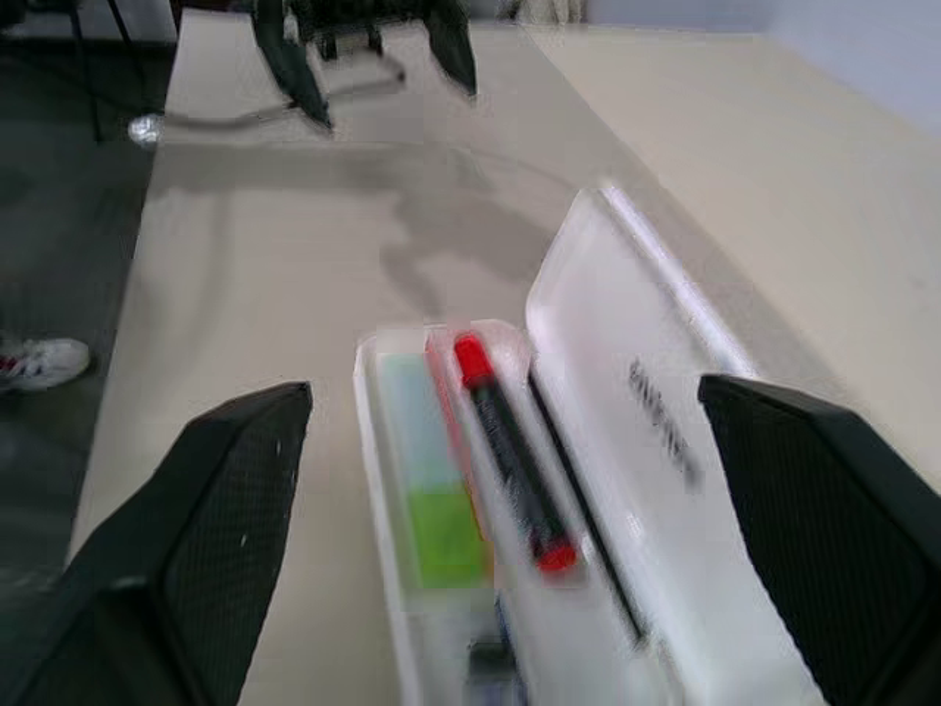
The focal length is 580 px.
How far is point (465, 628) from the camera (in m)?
0.205
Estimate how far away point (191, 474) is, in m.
0.065
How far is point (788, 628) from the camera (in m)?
0.076
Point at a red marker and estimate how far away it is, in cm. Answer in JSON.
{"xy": [553, 552], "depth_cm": 22.0}
